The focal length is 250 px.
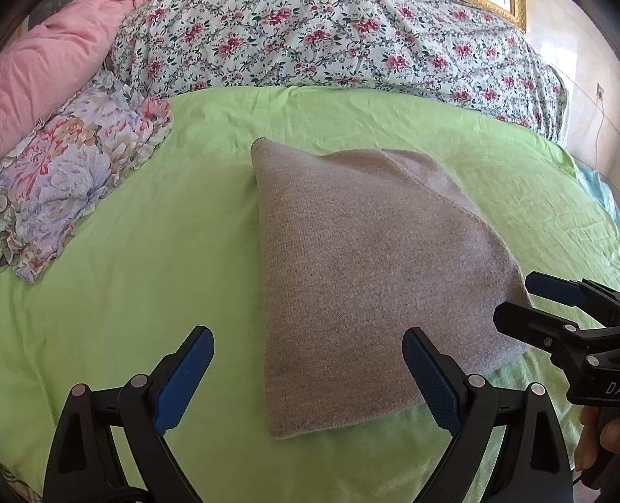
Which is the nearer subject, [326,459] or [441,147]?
[326,459]

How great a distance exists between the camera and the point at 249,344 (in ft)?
0.620

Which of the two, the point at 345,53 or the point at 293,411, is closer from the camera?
the point at 293,411

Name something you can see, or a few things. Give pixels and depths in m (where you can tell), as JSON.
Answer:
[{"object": "pink quilt", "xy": [47, 62]}, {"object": "folded grey-beige knit garment", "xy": [365, 279], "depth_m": 0.182}, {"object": "flowered duvet", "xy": [333, 38]}, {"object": "green bedsheet", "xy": [152, 239], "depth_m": 0.275}, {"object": "floral folded cloth", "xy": [75, 170]}]

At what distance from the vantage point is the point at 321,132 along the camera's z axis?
1.549ft

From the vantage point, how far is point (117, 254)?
258 millimetres

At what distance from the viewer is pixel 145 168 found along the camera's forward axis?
0.412 meters

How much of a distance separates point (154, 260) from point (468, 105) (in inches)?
30.21

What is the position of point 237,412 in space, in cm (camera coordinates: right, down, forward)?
(-5.4, 11.9, 15.2)

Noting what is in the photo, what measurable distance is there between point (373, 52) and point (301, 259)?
51.9cm

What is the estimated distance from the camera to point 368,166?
277 millimetres

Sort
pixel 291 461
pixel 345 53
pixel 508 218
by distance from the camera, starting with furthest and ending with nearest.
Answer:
pixel 345 53 > pixel 508 218 > pixel 291 461

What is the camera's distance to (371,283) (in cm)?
18.0

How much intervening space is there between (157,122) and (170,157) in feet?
0.455

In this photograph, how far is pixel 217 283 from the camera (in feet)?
0.762

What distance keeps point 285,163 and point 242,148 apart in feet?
0.641

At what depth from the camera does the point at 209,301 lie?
219mm

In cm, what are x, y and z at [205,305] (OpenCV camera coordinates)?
(-9.8, 5.0, 21.7)
